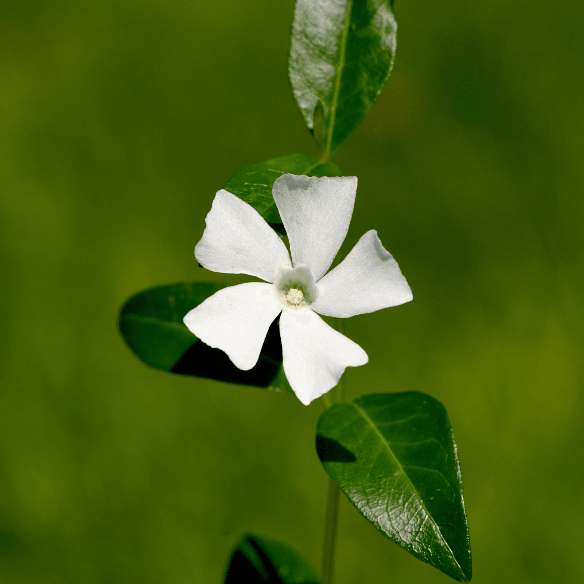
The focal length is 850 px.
[request] please estimate depth for the white flower at [293, 280]
[reply] 10.3 cm
[request] Give the depth of the spot at pixel [304, 81] relative to the camera.
[reply] 11.3 cm
[request] How far away does the green leaf at [184, 347] sit from the point where this was shot?
[reply] 11.7 cm
[request] Find the distance between the spot at pixel [324, 37] and the camera.
[reply] 11.2 cm
[request] Please report the distance between the lens and the spot at pixel [365, 255].
[reply] 9.5 cm
[request] So how far away from us is the spot at pixel [385, 277] in this picture?
[reply] 9.4 cm
